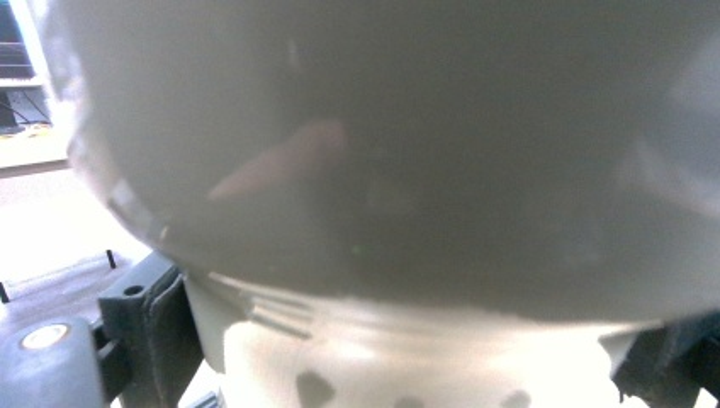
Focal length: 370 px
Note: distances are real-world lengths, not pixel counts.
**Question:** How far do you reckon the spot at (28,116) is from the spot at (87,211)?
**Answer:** ~0.61 m

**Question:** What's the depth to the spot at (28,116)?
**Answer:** ~1.49 m

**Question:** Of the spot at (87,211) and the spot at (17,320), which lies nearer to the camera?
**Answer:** the spot at (87,211)

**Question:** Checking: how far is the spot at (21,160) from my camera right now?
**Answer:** ~1.09 m

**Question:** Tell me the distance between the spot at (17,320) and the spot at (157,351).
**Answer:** ~1.98 m

